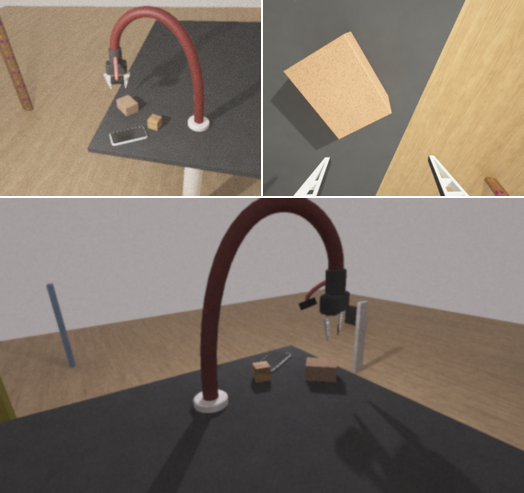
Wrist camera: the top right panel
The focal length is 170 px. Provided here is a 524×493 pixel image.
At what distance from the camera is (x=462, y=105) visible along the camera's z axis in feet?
3.96

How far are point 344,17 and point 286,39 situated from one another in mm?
70

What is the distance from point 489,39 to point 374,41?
1069 millimetres

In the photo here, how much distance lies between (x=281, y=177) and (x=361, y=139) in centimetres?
15.2

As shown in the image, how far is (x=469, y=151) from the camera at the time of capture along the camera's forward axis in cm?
139.4

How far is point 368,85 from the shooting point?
6.35 inches

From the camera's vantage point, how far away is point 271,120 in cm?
21.6

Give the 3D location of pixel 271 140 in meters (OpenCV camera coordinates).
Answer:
(-0.178, 0.063, 0.229)

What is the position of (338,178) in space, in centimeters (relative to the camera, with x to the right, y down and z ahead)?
(-9.3, 13.5, 27.3)

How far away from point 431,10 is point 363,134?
0.18 m

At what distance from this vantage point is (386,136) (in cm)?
24.9

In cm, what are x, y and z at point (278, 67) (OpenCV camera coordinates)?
(-13.9, -3.6, 19.0)

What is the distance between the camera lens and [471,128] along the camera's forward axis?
129.9cm

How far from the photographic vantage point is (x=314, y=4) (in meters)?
0.17

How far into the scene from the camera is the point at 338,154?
253 mm

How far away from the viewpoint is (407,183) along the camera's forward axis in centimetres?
147.5
